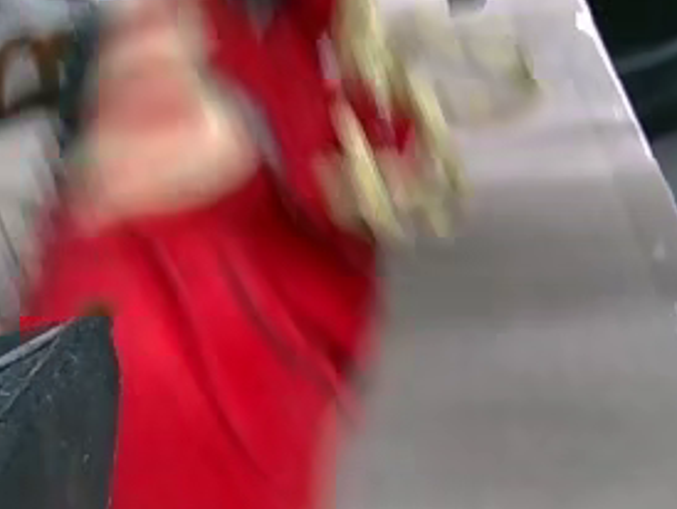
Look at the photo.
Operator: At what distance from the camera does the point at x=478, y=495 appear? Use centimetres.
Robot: 32.2
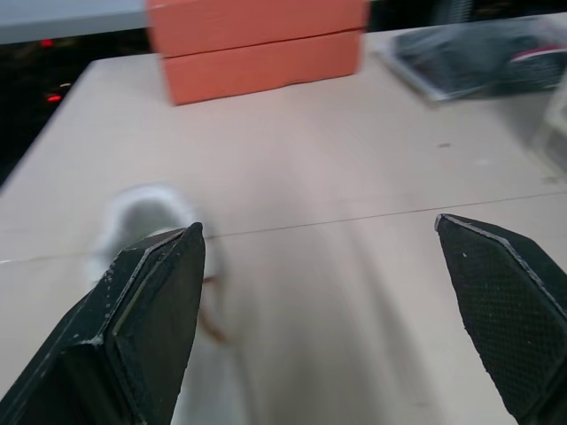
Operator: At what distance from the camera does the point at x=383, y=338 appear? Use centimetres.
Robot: 17.5
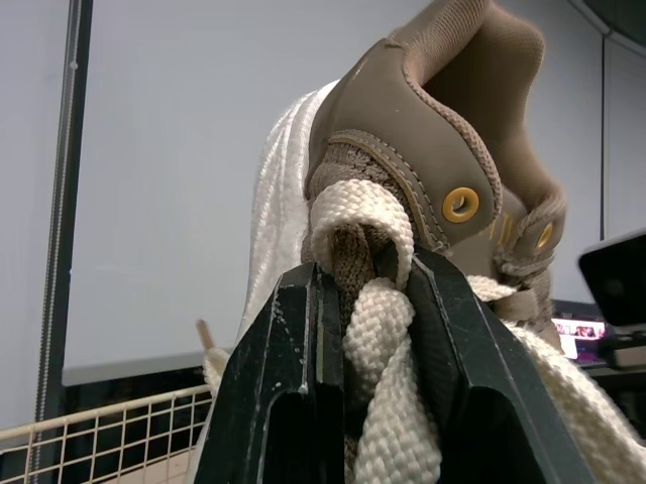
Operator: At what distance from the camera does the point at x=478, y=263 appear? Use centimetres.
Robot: 10.7
